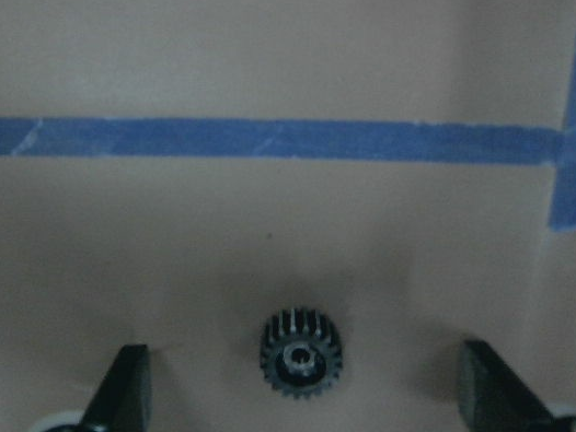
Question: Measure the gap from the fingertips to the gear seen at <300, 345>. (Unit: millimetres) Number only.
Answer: 28

